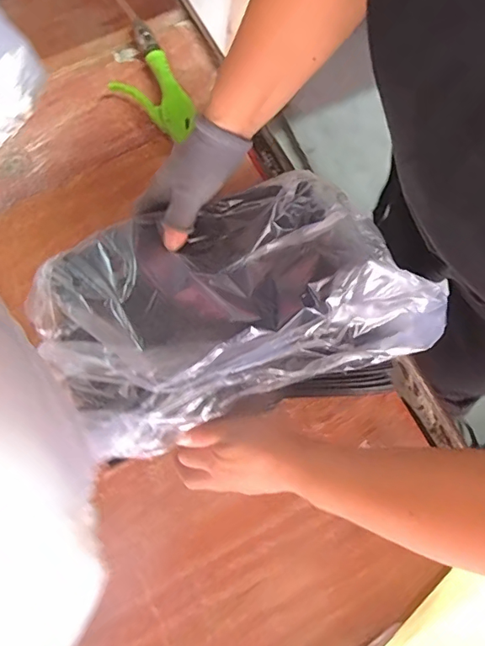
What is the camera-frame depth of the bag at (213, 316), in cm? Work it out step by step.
Opposite edges: (86, 429), (444, 286)
Actual size across the view ≈ 33.9 cm
Size in pixels = √((444 - 86)² + (429 - 286)²) = 386 px
Focal length ≈ 470 px
Depth = focal length × actual size / size in pixels = 470 × 33.9 / 386 = 41.3 cm
